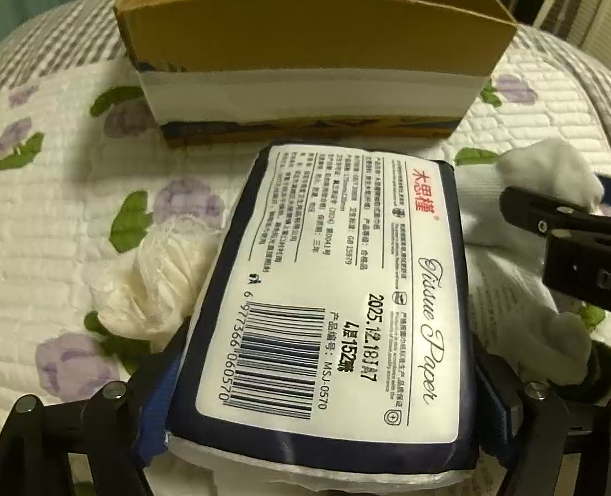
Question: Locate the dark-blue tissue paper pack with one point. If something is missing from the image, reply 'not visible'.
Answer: x=332, y=302

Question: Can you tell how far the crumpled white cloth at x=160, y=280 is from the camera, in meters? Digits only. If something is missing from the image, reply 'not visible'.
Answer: 0.118

